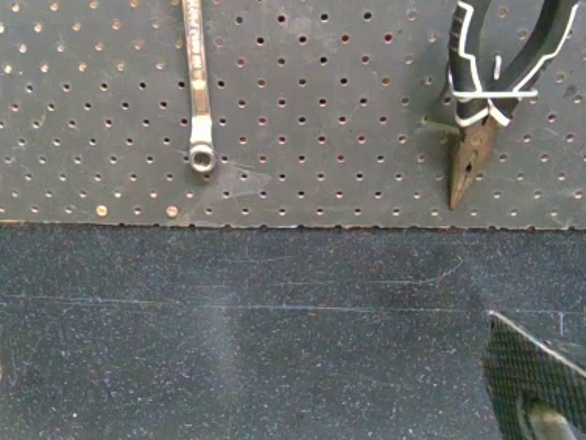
### The gripper needs to line up with the pliers seen at (x=488, y=88); what side-to-side move does that take? Measure in m.
Right by 0.139 m

### How far ahead, along the approach direction, is the pliers seen at (x=488, y=88) from the gripper fingers? Measure in m.
0.221 m

